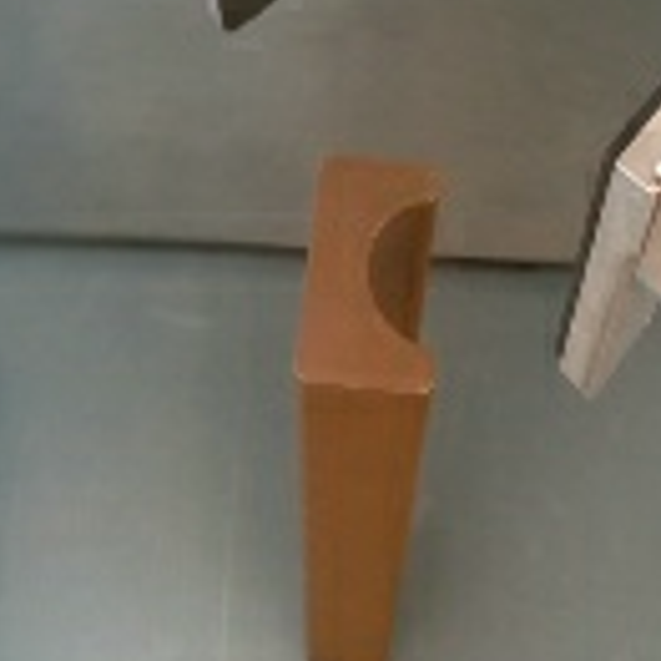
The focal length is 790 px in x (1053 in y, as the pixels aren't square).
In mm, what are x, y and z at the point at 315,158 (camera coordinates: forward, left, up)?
(347, 6, 57)

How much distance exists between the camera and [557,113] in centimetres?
34.0

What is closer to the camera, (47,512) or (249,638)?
(249,638)

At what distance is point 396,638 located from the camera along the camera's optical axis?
0.955ft

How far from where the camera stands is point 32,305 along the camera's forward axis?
0.35 meters

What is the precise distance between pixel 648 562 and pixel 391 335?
0.619ft

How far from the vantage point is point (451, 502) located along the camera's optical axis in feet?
1.03

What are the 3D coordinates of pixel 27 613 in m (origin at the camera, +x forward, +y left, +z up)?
(0.294, 0.110, -0.077)

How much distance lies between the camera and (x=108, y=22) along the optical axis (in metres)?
0.34

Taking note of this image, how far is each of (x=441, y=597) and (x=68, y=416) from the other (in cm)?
16.0

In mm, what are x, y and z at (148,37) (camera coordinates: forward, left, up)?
(339, 78, 95)

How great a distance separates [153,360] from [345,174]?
17.8cm

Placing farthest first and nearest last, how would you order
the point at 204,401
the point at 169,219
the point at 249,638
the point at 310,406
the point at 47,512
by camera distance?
1. the point at 169,219
2. the point at 204,401
3. the point at 47,512
4. the point at 249,638
5. the point at 310,406

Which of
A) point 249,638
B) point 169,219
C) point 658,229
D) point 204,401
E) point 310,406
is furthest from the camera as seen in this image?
point 169,219

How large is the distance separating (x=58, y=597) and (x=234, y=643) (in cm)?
6.7

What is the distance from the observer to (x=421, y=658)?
0.944 ft

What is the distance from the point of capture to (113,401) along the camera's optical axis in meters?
0.33

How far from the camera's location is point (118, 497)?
0.31m

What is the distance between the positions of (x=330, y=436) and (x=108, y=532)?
162 millimetres

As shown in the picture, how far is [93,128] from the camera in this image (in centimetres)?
34.8

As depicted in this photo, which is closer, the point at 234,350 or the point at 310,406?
the point at 310,406

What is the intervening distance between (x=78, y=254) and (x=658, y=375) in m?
0.26
